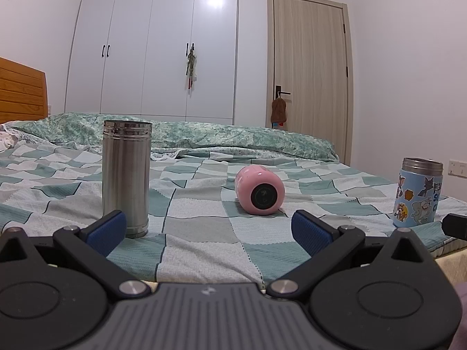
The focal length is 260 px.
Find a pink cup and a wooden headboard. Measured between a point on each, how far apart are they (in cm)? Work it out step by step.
Pink cup: at (259, 189), depth: about 42.5 cm
Wooden headboard: at (15, 89), depth: about 149.1 cm
Difference across the image: about 161.0 cm
Depth difference = 149.1 - 42.5 = 106.6 cm
Distance = sqrt(difference across the image^2 + depth difference^2) = sqrt(161.0^2 + 106.6^2) = 193.1 cm
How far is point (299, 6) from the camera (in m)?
2.323
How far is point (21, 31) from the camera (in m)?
1.504
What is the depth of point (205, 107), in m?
2.387
